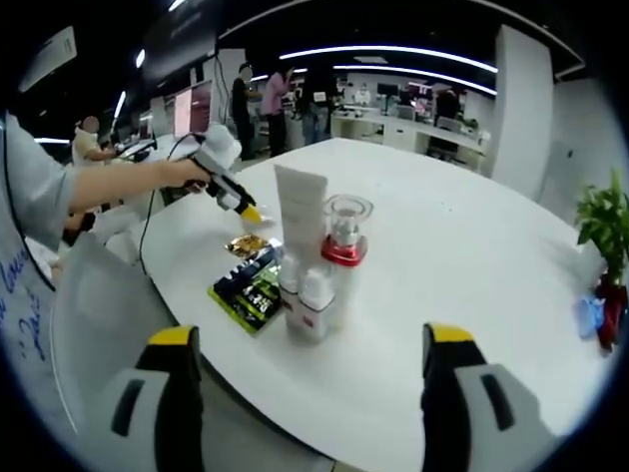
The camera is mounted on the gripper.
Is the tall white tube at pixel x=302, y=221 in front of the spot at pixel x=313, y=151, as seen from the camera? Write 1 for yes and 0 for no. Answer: 1
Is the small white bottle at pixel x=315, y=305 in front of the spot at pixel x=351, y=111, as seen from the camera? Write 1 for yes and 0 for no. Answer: 1
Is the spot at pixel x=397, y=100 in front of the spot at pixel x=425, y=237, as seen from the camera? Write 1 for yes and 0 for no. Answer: 0
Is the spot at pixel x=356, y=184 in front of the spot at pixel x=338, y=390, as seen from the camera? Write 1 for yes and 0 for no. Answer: 0
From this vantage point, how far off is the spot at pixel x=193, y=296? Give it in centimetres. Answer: 28.3
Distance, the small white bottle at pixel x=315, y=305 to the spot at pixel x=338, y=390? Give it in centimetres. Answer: 10.9
